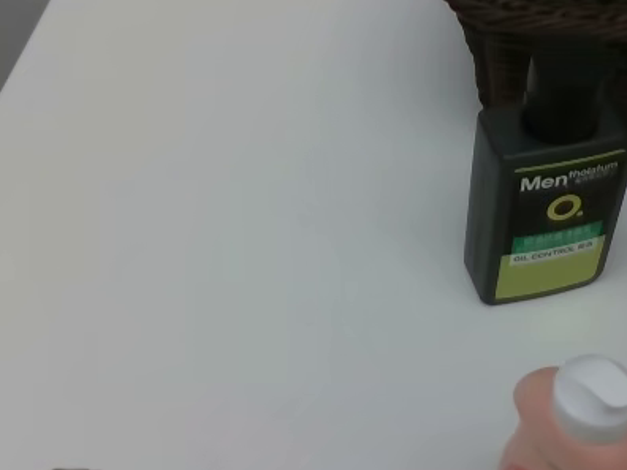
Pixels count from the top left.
Prompt: Can you estimate how far the surface at x=303, y=429 is from the surface at x=425, y=190 (centimeters)? Leave out the unit.
Response: 17.8

Prompt: Which one is more distant from the lens: the dark green bottle near x=547, y=209 or the surface at x=425, y=190?
Response: surface at x=425, y=190

Prompt: Work out whether the surface at x=339, y=442 or the surface at x=429, y=57 is the more distant one.
Response: surface at x=429, y=57

